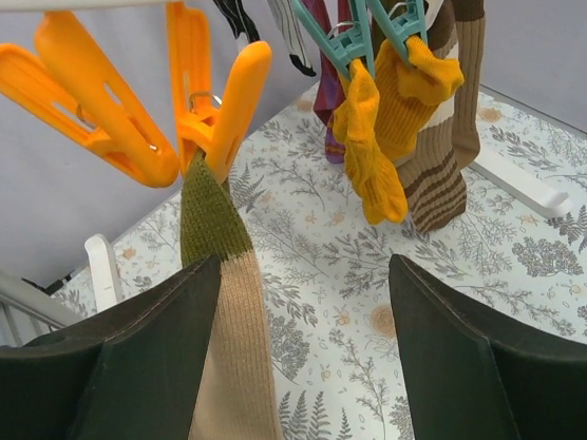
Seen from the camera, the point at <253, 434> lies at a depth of 17 cm.
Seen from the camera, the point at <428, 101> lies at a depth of 23 cm.
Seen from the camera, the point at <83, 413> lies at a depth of 6 cm.
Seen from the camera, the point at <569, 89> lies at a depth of 54 cm.
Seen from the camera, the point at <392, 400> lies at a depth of 44 cm.
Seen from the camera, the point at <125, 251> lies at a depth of 63 cm.
